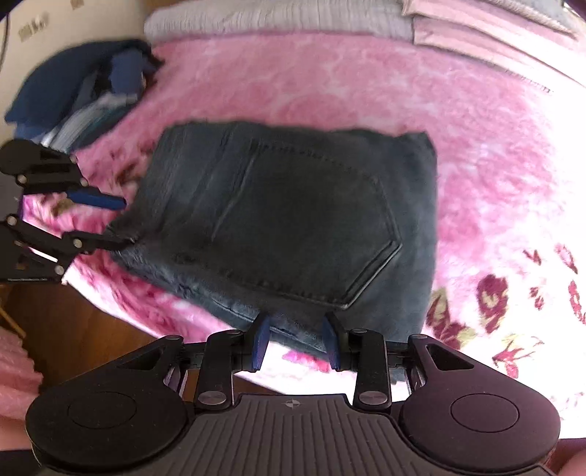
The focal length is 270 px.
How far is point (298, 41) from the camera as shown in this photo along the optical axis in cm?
47.1

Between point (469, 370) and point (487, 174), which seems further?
point (487, 174)

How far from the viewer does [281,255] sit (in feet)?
0.64

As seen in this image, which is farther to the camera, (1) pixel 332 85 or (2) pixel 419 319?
(1) pixel 332 85

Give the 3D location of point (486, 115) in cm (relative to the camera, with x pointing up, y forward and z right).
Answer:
(23.2, 31.8, 32.5)

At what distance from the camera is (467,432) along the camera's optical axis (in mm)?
39

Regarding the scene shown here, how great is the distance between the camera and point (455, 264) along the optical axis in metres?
0.20

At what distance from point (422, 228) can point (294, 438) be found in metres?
0.19

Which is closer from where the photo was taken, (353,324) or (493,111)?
(353,324)

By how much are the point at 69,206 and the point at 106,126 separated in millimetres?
203

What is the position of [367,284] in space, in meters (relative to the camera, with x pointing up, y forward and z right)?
(-0.018, 0.175, 0.052)

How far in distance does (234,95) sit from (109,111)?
256 mm

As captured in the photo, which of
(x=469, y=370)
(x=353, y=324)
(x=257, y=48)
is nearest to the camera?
(x=469, y=370)

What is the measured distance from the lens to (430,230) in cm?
19.2

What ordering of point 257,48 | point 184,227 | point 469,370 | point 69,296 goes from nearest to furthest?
point 469,370 < point 184,227 < point 257,48 < point 69,296

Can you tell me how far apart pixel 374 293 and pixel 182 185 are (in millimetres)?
195

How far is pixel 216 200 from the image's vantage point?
229 millimetres

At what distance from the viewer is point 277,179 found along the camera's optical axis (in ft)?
0.73

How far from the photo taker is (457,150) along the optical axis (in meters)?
0.28

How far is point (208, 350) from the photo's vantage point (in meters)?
0.08

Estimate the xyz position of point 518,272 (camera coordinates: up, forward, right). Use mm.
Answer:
(-14, 191, 216)

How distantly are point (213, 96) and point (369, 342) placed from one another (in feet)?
1.42

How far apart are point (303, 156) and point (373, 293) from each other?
0.13 metres
